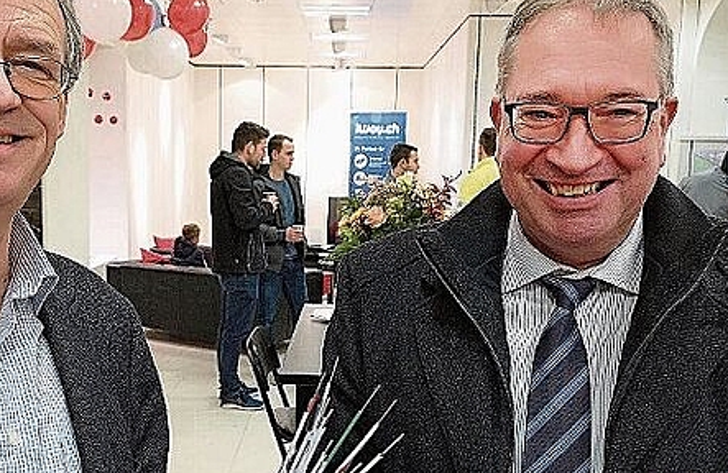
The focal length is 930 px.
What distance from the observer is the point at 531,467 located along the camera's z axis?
1243 mm

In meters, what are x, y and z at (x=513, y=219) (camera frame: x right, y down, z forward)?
(0.22, -0.02, 1.40)

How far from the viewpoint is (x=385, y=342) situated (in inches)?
52.2

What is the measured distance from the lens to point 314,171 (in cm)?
1601

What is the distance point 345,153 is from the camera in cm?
1592

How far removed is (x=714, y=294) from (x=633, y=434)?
0.72 feet

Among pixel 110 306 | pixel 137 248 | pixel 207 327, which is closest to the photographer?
pixel 110 306

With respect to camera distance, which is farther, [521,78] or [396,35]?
[396,35]

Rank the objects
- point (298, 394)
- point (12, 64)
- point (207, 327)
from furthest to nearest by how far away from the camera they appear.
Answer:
1. point (207, 327)
2. point (298, 394)
3. point (12, 64)

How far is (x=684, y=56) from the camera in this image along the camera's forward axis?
29.4ft

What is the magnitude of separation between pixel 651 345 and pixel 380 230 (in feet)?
9.60

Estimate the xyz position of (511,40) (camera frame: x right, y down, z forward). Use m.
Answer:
(0.19, -0.26, 1.28)

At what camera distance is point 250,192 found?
6329 mm

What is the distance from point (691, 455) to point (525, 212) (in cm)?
37

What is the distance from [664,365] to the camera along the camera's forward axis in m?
1.22

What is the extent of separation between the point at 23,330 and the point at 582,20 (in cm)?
78

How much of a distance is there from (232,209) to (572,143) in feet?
17.1

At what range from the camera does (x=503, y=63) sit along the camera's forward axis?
4.25 feet

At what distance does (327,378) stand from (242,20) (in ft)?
30.7

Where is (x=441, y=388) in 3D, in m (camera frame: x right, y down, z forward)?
(0.10, 0.20, 1.25)

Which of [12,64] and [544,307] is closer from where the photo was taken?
[12,64]

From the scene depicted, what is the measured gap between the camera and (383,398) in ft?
4.33
